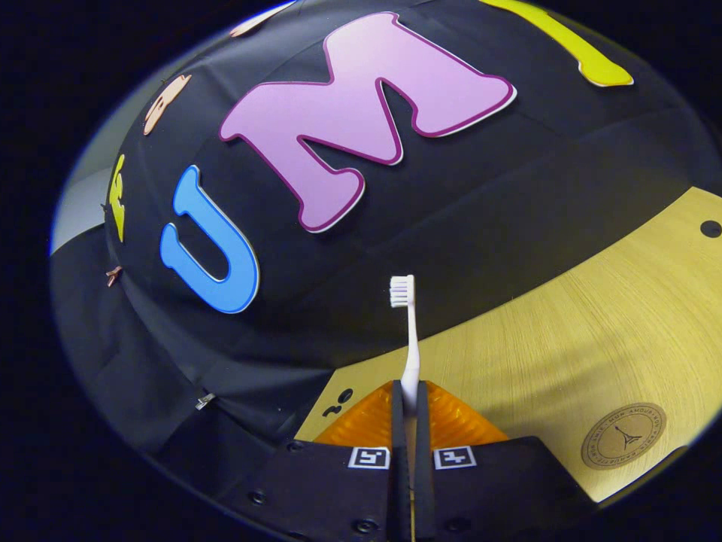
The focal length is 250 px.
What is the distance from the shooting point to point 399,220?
1.037 ft

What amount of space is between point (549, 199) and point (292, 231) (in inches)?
14.90

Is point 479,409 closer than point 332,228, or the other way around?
point 479,409

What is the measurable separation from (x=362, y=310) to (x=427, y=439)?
367mm

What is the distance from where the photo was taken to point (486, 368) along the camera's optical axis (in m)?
0.291

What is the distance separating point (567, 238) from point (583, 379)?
0.761 ft

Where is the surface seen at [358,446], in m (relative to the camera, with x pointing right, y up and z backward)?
(-0.005, -0.073, -0.067)

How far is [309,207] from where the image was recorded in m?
0.334

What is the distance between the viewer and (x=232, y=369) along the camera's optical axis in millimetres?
601

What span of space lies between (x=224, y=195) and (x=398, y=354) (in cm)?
49.7

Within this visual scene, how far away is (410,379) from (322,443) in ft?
0.232

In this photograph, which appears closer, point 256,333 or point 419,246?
point 419,246

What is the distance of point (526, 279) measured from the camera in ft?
1.055

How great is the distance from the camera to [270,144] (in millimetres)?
294

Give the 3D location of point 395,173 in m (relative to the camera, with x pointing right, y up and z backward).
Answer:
(0.039, 0.140, -0.281)

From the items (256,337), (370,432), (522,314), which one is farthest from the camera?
(256,337)

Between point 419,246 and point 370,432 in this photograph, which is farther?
point 419,246

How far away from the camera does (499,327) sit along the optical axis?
0.339 m

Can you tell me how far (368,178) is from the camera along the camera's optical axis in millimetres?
293

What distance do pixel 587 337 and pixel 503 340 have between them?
0.455ft

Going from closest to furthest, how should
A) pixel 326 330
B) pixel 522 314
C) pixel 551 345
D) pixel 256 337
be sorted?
pixel 551 345 < pixel 522 314 < pixel 326 330 < pixel 256 337

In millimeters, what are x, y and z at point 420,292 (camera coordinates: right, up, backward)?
(97, -40, -382)

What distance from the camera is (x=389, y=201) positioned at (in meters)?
0.304
